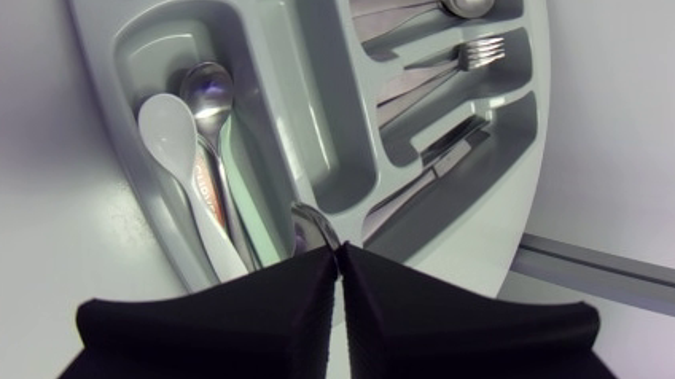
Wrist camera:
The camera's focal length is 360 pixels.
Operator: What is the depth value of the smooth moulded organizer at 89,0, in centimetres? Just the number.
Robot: 10.2
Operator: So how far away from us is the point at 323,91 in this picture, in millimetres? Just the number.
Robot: 195
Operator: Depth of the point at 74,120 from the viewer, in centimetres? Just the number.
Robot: 13.4
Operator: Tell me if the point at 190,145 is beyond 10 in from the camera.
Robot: No.
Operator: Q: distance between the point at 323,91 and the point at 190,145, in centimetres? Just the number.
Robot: 7.8
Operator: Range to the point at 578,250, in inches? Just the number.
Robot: 18.8
